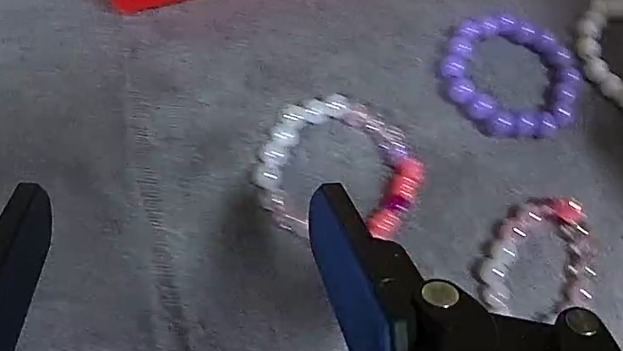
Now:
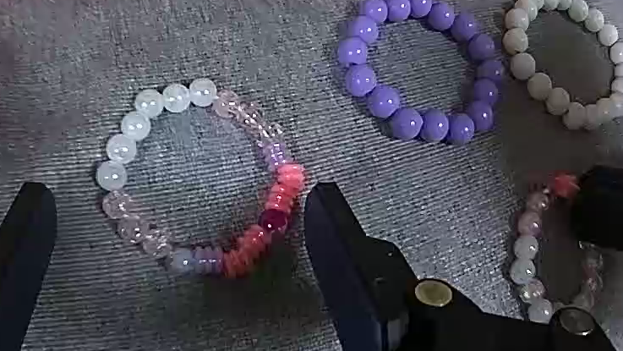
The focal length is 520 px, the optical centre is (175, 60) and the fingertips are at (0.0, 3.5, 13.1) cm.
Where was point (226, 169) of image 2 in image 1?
[358, 167]
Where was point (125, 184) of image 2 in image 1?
[281, 183]
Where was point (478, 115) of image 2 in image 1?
[560, 113]
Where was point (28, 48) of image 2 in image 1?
[186, 77]
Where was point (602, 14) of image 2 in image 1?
out of view
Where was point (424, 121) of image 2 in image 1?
[516, 120]
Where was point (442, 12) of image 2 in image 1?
[524, 28]
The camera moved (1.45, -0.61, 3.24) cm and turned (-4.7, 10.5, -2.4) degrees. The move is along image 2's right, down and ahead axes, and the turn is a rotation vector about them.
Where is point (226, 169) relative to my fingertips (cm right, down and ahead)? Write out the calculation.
In image 1: (358, 167)
Lens distortion: too large to triangulate
Depth ≈ 13.6 cm
Right of the camera = (x - centre x) × depth / focal length = (226 - 175) × 13.6 / 520 = 1.3 cm
Down from the camera = (y - centre y) × depth / focal length = (169 - 60) × 13.6 / 520 = 2.9 cm
From the fingertips = (right, down, depth) - fingertips = (1.3, 2.9, 13.6) - (0.0, 3.5, 13.1) = (1.3, -0.6, 0.5) cm
Between the fingers? maybe
